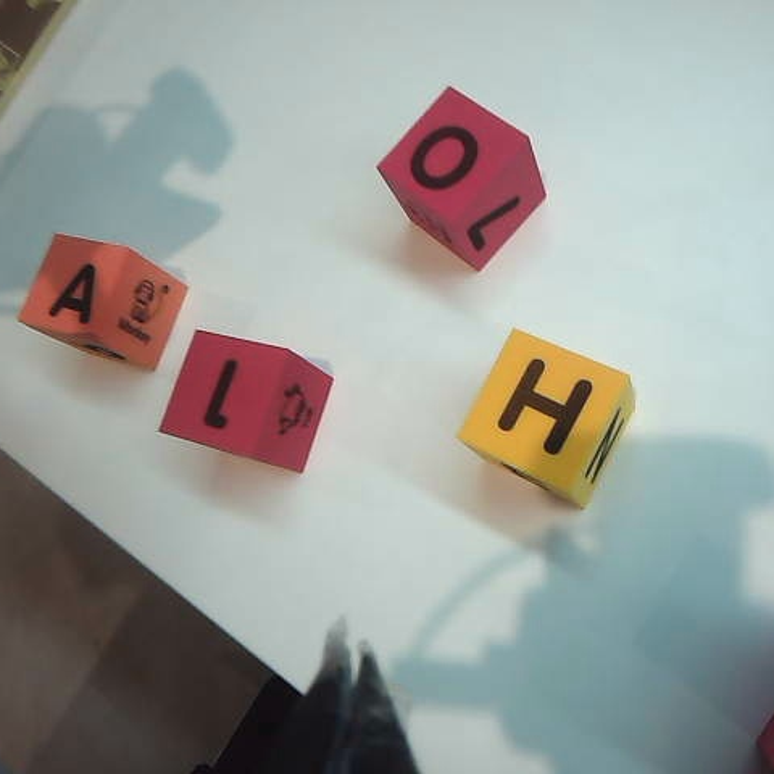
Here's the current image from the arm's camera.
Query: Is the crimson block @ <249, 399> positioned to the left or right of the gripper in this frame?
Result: Left for the crimson block @ <249, 399>.
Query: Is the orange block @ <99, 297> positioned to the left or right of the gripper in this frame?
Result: Left for the orange block @ <99, 297>.
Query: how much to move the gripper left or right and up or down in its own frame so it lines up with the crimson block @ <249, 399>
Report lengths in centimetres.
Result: Shift 7.1 cm left and 9.2 cm down.
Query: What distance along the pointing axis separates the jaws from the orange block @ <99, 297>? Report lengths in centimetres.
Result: That'd be 26.7 cm.
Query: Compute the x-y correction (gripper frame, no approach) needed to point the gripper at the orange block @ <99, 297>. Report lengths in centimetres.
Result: It's 15.6 cm left and 7.2 cm down.
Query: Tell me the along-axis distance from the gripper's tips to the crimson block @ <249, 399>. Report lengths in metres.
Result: Something like 0.207 m.
